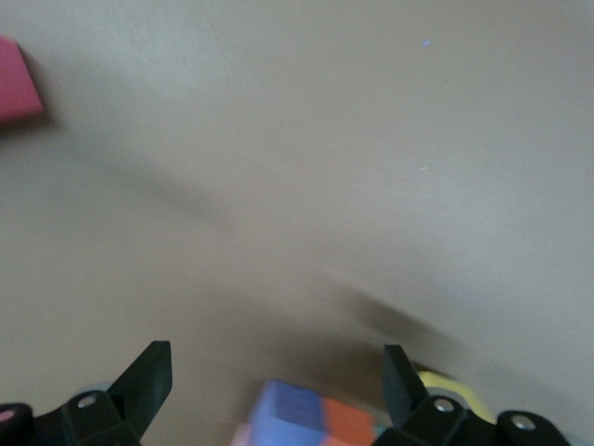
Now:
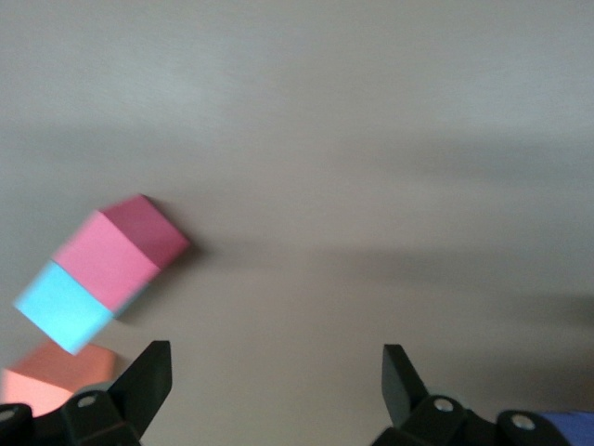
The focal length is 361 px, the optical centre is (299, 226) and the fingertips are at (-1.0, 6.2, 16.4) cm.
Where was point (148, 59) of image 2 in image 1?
out of view
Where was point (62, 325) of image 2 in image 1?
out of view
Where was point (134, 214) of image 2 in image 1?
[2, 55]
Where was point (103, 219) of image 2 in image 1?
out of view
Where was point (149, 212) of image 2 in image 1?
[16, 61]
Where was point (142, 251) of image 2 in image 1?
out of view
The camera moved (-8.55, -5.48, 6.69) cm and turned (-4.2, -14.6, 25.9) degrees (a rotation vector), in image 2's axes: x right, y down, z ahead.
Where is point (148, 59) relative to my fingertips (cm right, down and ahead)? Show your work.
Same point in image 1: out of view, so can't triangulate
Estimated depth ≈ 28.2 cm
Right of the camera ≈ -12.0 cm
Down from the camera ≈ -13.3 cm
From the fingertips = (right, down, depth) - fingertips = (-12.0, -13.3, 28.2) - (-1.0, 6.2, 16.4) = (-11.0, -19.5, 11.8) cm
Between the fingers? no
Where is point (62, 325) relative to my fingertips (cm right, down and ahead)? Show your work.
Same point in image 1: out of view, so can't triangulate
Estimated depth ≈ 29.2 cm
Right of the camera ≈ -19.4 cm
Down from the camera ≈ 8.1 cm
From the fingertips = (right, down, depth) - fingertips = (-19.4, 8.1, 29.2) - (-1.0, 6.2, 16.4) = (-18.4, 1.9, 12.8) cm
Between the fingers? no
